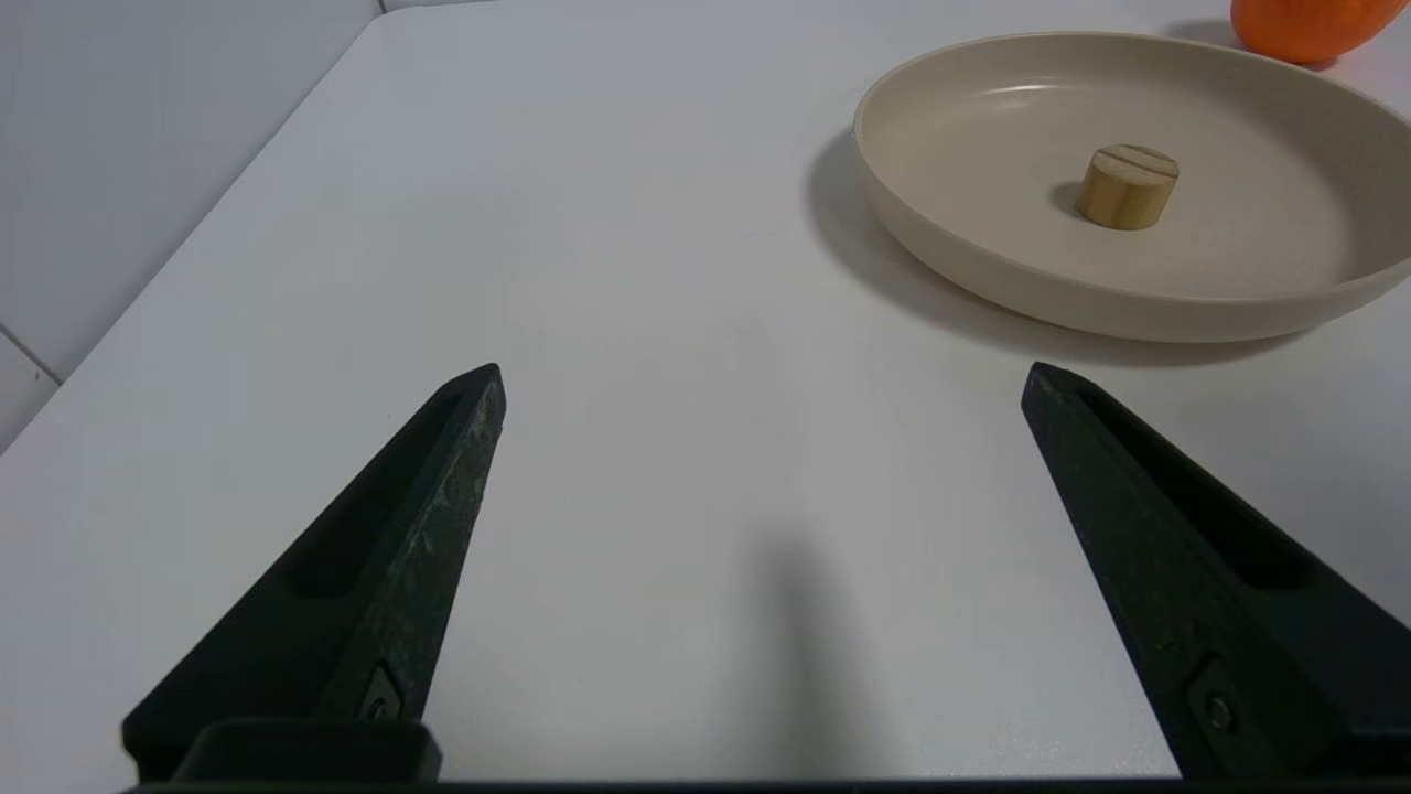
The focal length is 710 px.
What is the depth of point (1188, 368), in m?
0.23
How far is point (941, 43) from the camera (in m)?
0.42
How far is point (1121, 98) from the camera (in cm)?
34.4
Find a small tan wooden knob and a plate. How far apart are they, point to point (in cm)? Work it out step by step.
Small tan wooden knob: pixel (1129, 180), depth ≈ 27.0 cm
Plate: pixel (1275, 246), depth ≈ 26.6 cm
Difference in the image plane ≈ 5.9 cm
Depth difference = 27.0 - 26.6 = 0.4 cm
Total distance = √(difference in the image plane² + depth difference²) = √(5.9² + 0.4²) = 5.9 cm
